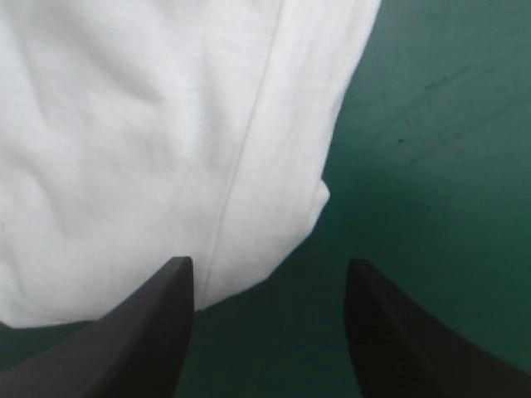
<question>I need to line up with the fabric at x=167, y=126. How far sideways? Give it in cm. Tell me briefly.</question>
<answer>Looks like 3.3 cm to the left.</answer>
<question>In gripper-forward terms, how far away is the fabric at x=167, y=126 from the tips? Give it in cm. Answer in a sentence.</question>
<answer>It's 2.9 cm.</answer>
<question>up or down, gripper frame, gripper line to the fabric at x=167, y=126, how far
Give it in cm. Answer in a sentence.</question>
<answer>Jog 4.2 cm up.</answer>
